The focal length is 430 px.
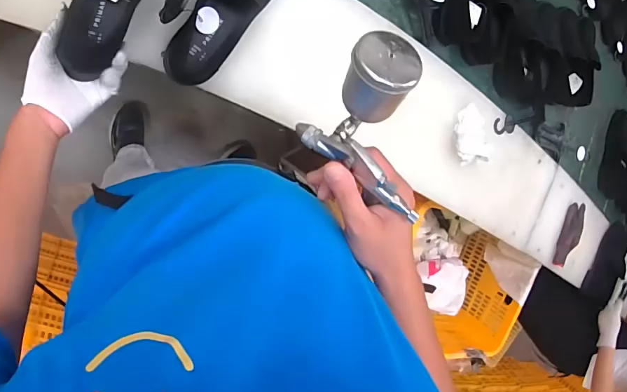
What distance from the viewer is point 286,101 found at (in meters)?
0.620

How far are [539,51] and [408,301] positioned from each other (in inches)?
28.13

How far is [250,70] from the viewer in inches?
23.29

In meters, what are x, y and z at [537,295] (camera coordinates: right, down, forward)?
(0.735, 0.301, 1.224)

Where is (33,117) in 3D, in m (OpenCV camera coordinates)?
(-0.294, -0.090, 0.383)

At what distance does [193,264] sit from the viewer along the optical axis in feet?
0.891

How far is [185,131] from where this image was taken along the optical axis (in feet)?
4.199

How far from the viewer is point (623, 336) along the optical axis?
38.64 inches

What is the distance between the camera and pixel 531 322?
125.7cm

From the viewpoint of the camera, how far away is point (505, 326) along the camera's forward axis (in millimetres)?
1275

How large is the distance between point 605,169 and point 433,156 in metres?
0.800

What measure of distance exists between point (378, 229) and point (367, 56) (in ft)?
0.496

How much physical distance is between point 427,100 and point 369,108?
17.13 inches

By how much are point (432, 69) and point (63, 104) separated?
603 millimetres

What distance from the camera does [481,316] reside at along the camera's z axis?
4.499ft

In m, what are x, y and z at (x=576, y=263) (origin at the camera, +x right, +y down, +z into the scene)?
(0.777, 0.176, 1.073)

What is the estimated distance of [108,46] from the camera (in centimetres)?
41.1
